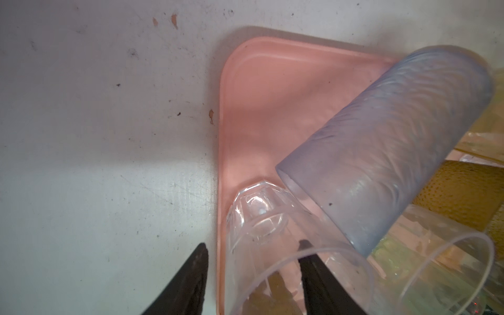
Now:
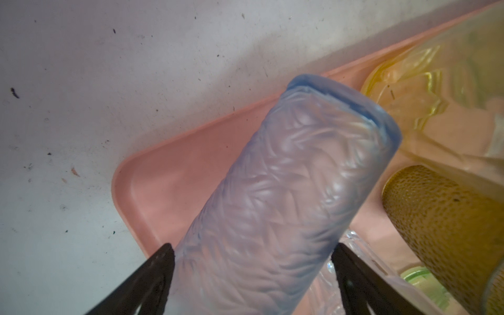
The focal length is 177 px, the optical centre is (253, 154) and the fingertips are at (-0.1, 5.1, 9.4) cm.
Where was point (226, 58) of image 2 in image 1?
[361, 11]
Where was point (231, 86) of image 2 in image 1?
[354, 35]
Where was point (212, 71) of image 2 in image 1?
[348, 13]
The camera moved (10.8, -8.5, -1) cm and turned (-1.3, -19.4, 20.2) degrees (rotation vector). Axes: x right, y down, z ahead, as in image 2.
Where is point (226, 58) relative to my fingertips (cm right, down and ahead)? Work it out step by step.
Same point in image 1: (361, 11)
Lens distortion: small
Without the rotation = (361, 11) rotated by (1.3, 19.4, -20.2) degrees = (387, -85)
Parallax in x = 387 - 226 = 161 px
Pixels from centre = 387 - 253 = 134 px
Depth = (focal length · move right - pixels from centre · move ahead) / parallax = (177 · 10.8 - 134 · (-1)) / 161 = (1911.6 - (-134)) / 161 = 2045.6 / 161 = 12.7 cm
Right of the camera ≈ -1.9 cm
Down from the camera ≈ -6.5 cm
Offset = (right, down, depth) - fingertips = (-1.9, -6.5, 12.7) - (-0.1, 5.1, 9.4) = (-1.8, -11.6, 3.3) cm
If I closed now, would that point be between the fingertips? no
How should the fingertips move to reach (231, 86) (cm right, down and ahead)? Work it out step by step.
Same point in image 1: (354, 35)
Lens distortion: small
Without the rotation = (354, 35) rotated by (1.3, 19.4, -20.2) degrees = (388, -51)
Parallax in x = 388 - 231 = 157 px
Pixels from centre = 388 - 253 = 135 px
Depth = (focal length · move right - pixels from centre · move ahead) / parallax = (177 · 10.8 - 135 · (-1)) / 157 = (1911.6 - (-135)) / 157 = 2046.6 / 157 = 13.0 cm
Right of the camera ≈ -1.6 cm
Down from the camera ≈ -4.7 cm
Offset = (right, down, depth) - fingertips = (-1.6, -4.7, 13.0) - (-0.1, 5.1, 9.4) = (-1.5, -9.8, 3.6) cm
If I closed now, would that point be between the fingertips? no
